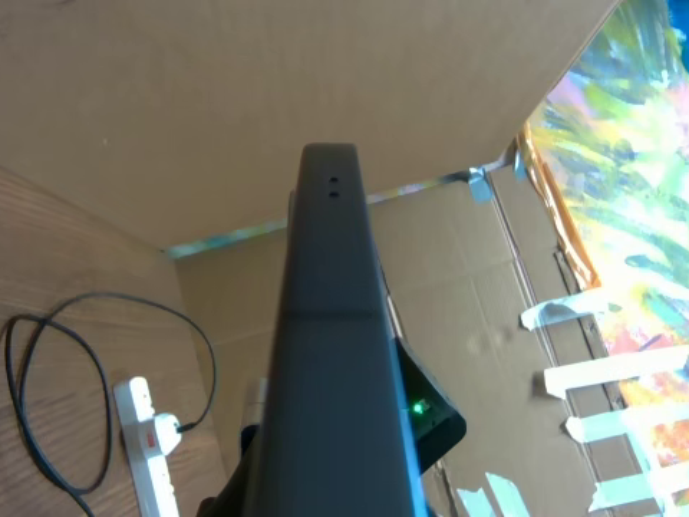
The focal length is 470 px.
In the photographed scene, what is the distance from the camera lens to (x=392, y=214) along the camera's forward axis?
3.518 feet

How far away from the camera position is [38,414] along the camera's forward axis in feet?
1.46

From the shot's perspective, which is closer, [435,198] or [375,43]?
[375,43]

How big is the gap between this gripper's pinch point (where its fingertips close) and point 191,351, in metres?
0.95

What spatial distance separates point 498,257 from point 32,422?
2.953 feet

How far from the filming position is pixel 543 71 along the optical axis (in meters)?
0.65

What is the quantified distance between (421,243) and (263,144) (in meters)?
0.54

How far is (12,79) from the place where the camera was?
0.38 meters

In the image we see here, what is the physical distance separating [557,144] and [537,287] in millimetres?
345

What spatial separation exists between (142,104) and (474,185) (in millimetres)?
799

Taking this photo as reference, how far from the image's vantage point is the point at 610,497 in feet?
3.11

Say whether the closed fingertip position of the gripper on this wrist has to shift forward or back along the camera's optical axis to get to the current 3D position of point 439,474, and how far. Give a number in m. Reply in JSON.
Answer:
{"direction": "back", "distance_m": 0.030}

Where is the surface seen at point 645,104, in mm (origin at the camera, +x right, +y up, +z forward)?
(720, 370, 1130)

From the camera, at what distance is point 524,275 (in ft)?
3.40

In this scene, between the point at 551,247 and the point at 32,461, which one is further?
the point at 551,247

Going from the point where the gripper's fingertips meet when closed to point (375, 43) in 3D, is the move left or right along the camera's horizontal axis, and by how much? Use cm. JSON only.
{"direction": "right", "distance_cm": 3.5}

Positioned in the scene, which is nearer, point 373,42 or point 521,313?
point 373,42

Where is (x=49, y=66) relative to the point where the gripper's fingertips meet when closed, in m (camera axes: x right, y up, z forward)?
(-0.244, 0.195, 0.287)

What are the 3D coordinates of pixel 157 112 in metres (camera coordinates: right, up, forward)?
(-0.193, 0.150, 0.473)

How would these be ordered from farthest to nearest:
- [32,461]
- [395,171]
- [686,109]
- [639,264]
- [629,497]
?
[686,109] > [639,264] > [629,497] > [395,171] > [32,461]

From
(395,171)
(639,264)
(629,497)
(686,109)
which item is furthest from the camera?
(686,109)

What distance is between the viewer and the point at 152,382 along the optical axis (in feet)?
2.42

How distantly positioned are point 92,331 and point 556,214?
0.95 m

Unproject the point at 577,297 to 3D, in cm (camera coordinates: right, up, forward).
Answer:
(50.2, -8.5, 101.6)

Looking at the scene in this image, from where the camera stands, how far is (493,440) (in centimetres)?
97.1

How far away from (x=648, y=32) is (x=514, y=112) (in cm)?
72.0

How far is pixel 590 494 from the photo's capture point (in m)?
0.95
